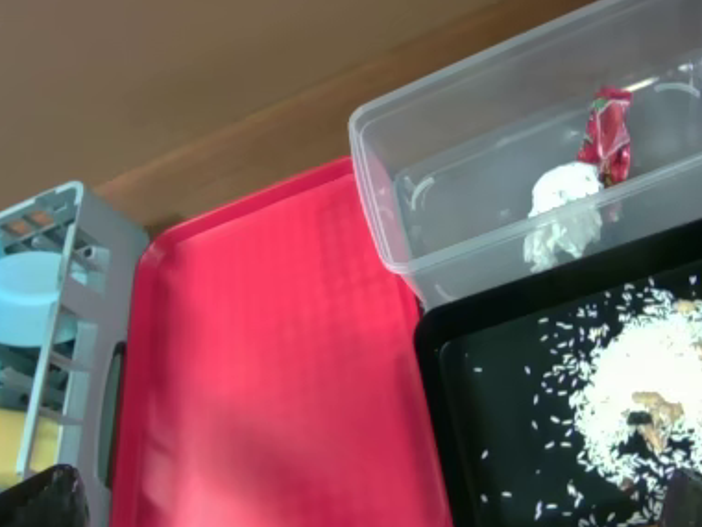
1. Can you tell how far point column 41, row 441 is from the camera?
Around 19.6 inches.
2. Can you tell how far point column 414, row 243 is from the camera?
Around 21.7 inches.
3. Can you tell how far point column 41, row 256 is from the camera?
Around 24.5 inches.
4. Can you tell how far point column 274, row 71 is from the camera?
Around 28.7 inches.
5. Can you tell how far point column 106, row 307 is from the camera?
Around 24.0 inches.
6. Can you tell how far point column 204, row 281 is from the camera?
Around 25.0 inches.
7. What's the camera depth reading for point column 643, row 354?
Around 16.5 inches.
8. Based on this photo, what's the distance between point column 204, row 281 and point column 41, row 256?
Around 6.5 inches.
